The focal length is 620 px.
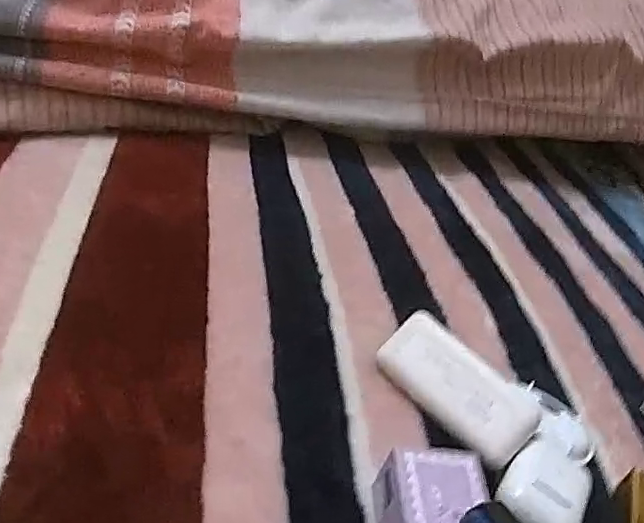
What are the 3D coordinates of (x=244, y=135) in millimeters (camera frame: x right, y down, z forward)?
(-64, -109, 519)

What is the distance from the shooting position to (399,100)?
52.1 cm

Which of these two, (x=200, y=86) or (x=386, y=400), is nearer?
(x=386, y=400)

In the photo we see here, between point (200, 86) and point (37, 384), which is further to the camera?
point (200, 86)

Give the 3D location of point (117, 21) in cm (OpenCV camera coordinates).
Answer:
(-15.1, -19.2, 43.7)

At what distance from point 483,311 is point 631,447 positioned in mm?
122

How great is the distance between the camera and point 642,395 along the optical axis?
33.7cm

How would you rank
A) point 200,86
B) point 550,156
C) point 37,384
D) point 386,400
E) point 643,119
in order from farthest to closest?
point 550,156 → point 643,119 → point 200,86 → point 386,400 → point 37,384

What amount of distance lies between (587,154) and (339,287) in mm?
495

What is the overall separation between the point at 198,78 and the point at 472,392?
328 mm

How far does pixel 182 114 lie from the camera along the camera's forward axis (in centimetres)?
48.2

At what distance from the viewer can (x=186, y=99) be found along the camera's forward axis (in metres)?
0.469

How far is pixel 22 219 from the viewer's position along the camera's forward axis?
33.9 centimetres

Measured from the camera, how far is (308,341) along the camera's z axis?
12.01 inches

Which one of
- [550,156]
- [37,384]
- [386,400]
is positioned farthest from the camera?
[550,156]

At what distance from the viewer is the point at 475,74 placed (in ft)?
1.732

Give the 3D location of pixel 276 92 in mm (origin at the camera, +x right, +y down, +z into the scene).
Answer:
(-34, -139, 493)

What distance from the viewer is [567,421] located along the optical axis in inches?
11.39

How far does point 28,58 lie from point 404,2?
0.320m

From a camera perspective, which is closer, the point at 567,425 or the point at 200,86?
the point at 567,425

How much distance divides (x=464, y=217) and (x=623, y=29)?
299 mm

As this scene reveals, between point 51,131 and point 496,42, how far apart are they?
394 mm

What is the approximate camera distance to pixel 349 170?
50.8cm
